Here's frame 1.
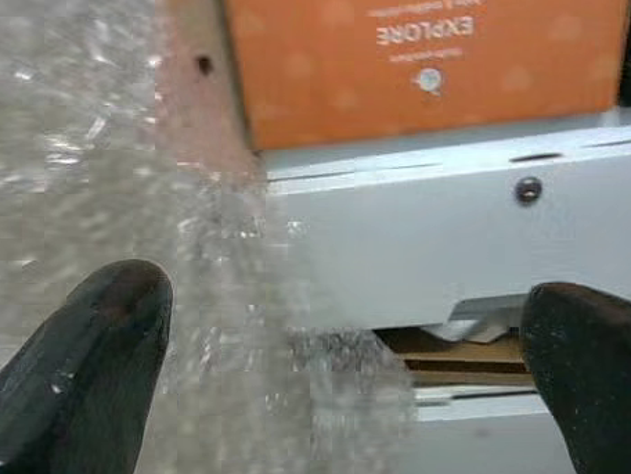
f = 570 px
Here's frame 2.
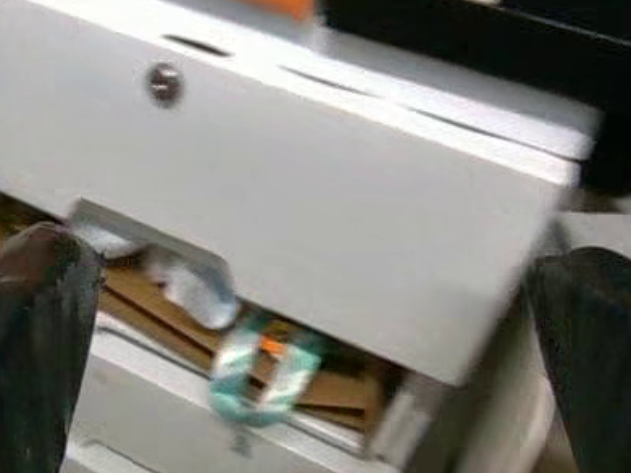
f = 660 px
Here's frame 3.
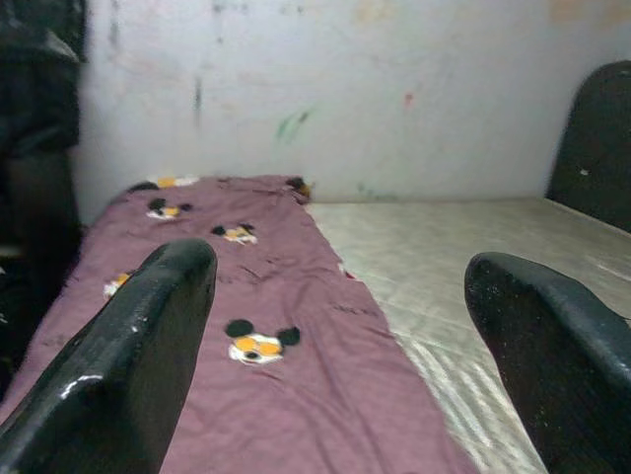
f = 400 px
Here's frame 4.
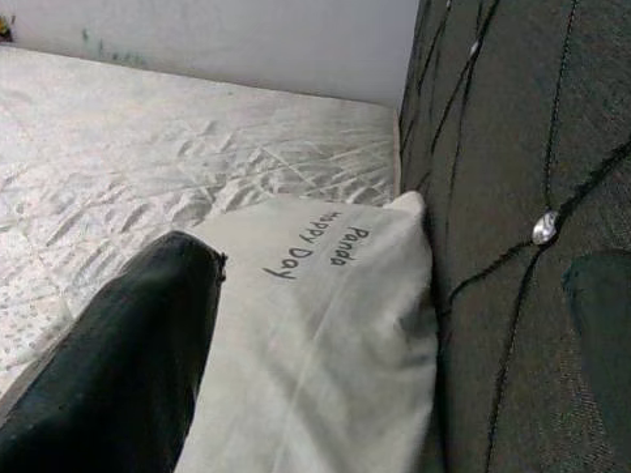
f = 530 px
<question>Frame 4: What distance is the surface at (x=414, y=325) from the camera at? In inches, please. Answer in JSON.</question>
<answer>{"result_in": 18.0}</answer>
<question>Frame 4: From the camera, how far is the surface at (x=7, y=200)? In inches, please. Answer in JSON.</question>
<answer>{"result_in": 32.8}</answer>
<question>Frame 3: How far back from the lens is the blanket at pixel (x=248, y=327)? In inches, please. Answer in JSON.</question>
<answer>{"result_in": 28.2}</answer>
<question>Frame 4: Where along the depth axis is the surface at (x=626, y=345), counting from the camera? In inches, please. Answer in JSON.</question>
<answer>{"result_in": 3.1}</answer>
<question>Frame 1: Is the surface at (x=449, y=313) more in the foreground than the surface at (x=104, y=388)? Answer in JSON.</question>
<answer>{"result": false}</answer>
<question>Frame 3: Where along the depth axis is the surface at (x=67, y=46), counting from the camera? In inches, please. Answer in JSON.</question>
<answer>{"result_in": 41.2}</answer>
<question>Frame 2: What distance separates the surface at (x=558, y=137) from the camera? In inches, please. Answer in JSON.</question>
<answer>{"result_in": 12.7}</answer>
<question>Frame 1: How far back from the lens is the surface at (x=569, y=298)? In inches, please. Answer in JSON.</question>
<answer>{"result_in": 3.4}</answer>
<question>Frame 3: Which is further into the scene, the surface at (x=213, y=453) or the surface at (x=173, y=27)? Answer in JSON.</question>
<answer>{"result": "surface at (x=173, y=27)"}</answer>
